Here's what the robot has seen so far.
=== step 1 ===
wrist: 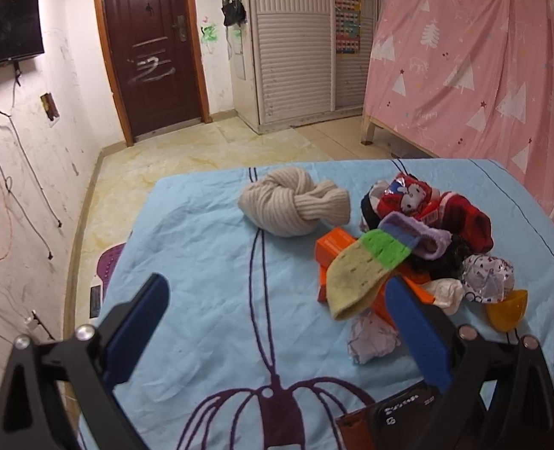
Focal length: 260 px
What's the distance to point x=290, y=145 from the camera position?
1984 mm

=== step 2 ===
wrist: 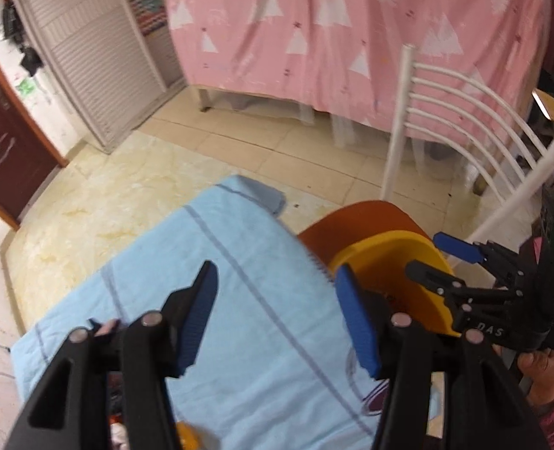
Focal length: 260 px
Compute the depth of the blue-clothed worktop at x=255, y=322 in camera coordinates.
267 mm

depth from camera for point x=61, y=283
1222 mm

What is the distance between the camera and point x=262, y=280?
291 mm

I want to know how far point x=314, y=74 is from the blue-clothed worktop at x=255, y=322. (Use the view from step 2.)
1207 mm

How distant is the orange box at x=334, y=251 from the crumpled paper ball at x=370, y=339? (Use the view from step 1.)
65 mm

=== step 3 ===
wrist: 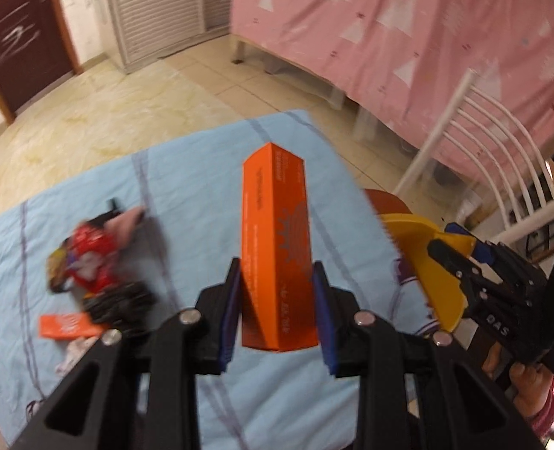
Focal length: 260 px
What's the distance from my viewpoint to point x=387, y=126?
1252 mm

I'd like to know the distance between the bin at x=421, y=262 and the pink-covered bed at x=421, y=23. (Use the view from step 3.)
1046 mm

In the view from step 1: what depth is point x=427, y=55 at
1147 mm

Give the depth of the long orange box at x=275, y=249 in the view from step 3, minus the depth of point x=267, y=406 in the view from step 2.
-114 mm

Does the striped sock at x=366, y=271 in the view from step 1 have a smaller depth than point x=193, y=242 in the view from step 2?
Yep

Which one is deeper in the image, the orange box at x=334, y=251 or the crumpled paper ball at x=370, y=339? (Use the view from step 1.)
The orange box

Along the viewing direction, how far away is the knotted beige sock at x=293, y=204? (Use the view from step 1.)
226 mm

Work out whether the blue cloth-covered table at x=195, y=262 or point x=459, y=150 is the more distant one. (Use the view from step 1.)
Point x=459, y=150

